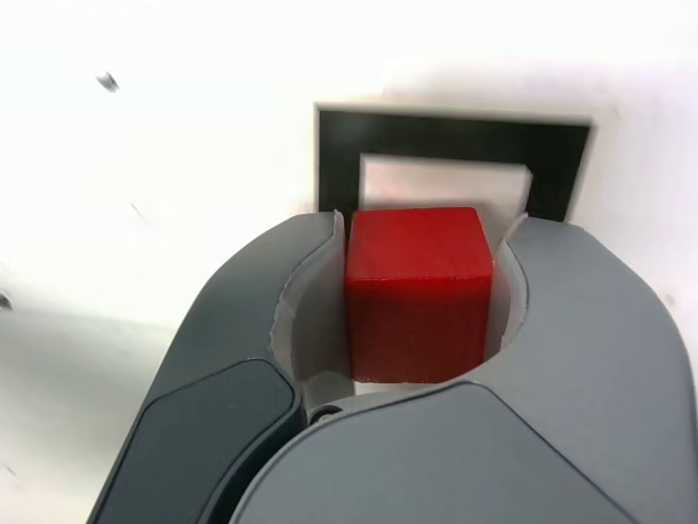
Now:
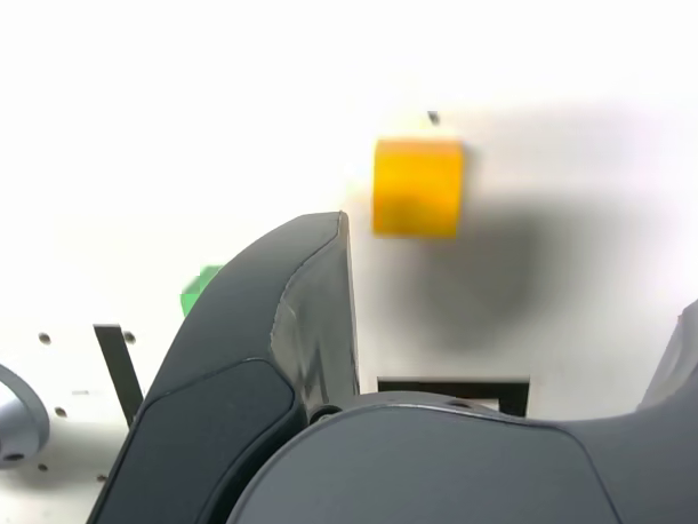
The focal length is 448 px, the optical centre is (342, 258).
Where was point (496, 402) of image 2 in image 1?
[523, 169]
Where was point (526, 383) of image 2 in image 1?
[585, 127]
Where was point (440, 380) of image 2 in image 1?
[428, 115]
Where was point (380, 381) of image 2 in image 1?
[321, 112]
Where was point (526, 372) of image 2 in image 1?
[588, 105]
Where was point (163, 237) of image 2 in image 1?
out of view
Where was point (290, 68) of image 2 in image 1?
out of view
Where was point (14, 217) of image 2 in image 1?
out of view
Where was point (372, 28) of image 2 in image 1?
out of view
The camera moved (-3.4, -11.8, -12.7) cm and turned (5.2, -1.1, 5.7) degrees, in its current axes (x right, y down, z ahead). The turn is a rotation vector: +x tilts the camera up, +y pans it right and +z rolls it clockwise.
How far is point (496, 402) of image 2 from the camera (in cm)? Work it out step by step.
Match in image 1: (523, 169)
Lens distortion: small
With the camera's turn undone = (523, 169) rotated by (-5.2, 1.1, -5.7) degrees = (522, 192)
Shift in y = 192 − 402 = -210 px
Pixels from centre = 192 − 258 = -66 px
Depth = (focal length × move down − pixels from centre × move ahead) ÷ shift = (448 × (-11.8) − (-66) × (-12.7)) ÷ (-210) = (-5286.4 − 838.2) ÷ (-210) = -6124.6 ÷ (-210) = 29.2 cm
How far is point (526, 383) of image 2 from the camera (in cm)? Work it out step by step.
Match in image 1: (585, 127)
Lens distortion: small
With the camera's turn undone = (585, 127) rotated by (-5.2, 1.1, -5.7) degrees = (578, 146)
Shift in y = 146 − 383 = -237 px
Pixels from centre = 146 − 258 = -112 px
Depth = (focal length × move down − pixels from centre × move ahead) ÷ shift = (448 × (-11.8) − (-112) × (-12.7)) ÷ (-237) = (-5286.4 − 1422.4) ÷ (-237) = -6708.8 ÷ (-237) = 28.3 cm
